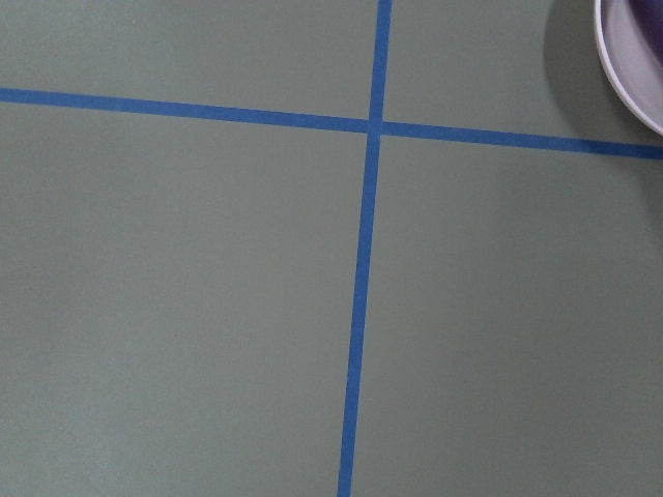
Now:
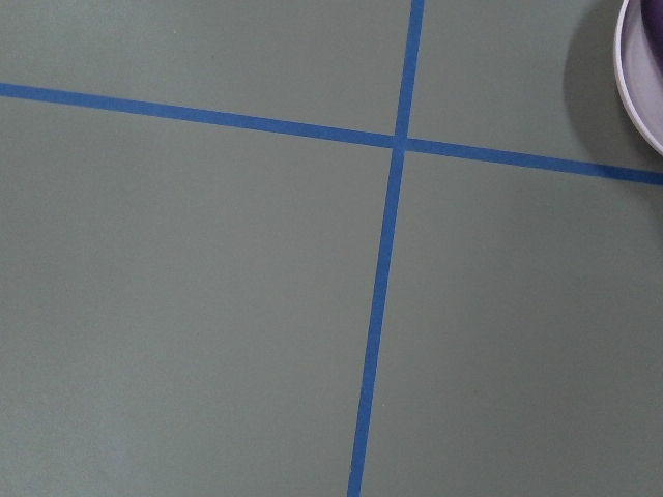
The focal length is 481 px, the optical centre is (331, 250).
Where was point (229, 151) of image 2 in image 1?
[198, 144]
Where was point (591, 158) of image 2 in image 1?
[575, 134]
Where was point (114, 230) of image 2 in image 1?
[84, 231]
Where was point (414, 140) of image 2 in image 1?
[390, 123]
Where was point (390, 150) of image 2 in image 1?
[365, 135]
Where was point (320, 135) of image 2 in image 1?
[292, 122]
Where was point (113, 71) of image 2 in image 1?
[73, 67]
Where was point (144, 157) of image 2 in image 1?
[110, 155]
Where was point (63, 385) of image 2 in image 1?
[41, 393]
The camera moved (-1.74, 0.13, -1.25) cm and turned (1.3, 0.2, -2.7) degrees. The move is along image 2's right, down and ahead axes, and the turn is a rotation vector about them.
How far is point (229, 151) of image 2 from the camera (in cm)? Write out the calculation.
Same point in image 1: (198, 144)
Lens distortion: small
Corrected for the turn = (198, 144) rotated by (-1.3, -0.2, 2.7) degrees = (202, 149)
Shift in x = 202 - 229 = -27 px
Pixels from centre = 202 - 331 = -129 px
Depth = (focal length * move right - pixels from centre * move ahead) / shift = (481 * (-1.74) - (-129) * (-1.25)) / (-27) = (-836.94 - 161.25) / (-27) = -998.19 / (-27) = 37.0 cm
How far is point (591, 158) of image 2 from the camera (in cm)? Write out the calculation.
Same point in image 1: (575, 134)
Lens distortion: small
Corrected for the turn = (575, 134) rotated by (-1.3, -0.2, 2.7) degrees = (577, 157)
Shift in x = 577 - 591 = -14 px
Pixels from centre = 577 - 331 = 246 px
Depth = (focal length * move right - pixels from centre * move ahead) / shift = (481 * (-1.74) - 246 * (-1.25)) / (-14) = (-836.94 - (-307.5)) / (-14) = -529.44 / (-14) = 37.8 cm
